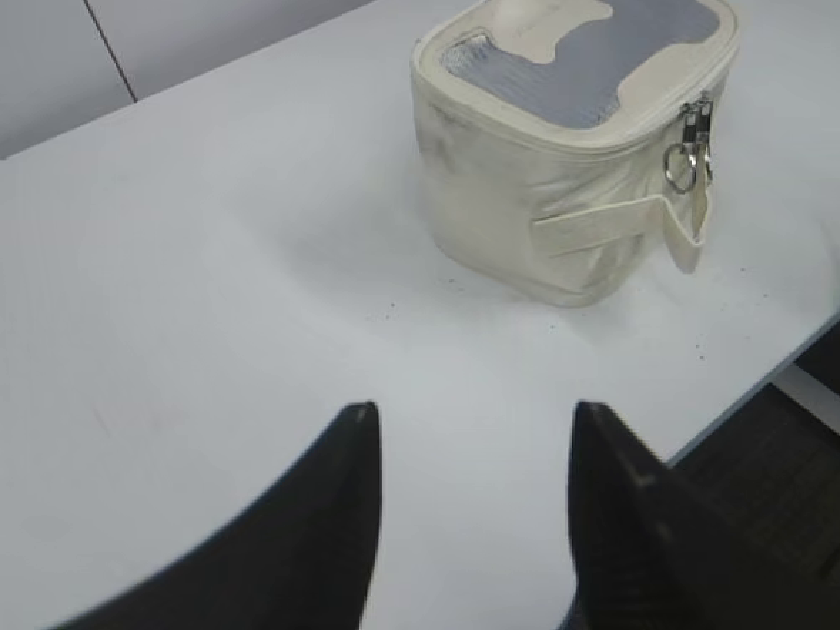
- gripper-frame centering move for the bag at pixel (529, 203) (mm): right by 37; down by 33
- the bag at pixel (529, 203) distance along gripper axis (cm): 28
